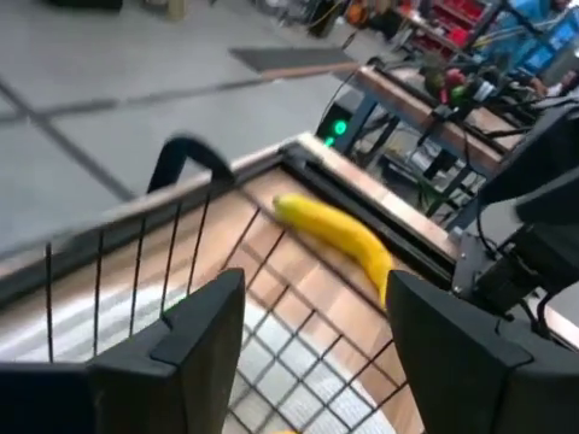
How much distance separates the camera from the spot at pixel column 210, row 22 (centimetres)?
419
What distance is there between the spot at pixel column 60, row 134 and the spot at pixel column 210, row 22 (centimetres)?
295
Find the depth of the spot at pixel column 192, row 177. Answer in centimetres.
48
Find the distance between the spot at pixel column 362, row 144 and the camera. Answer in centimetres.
260
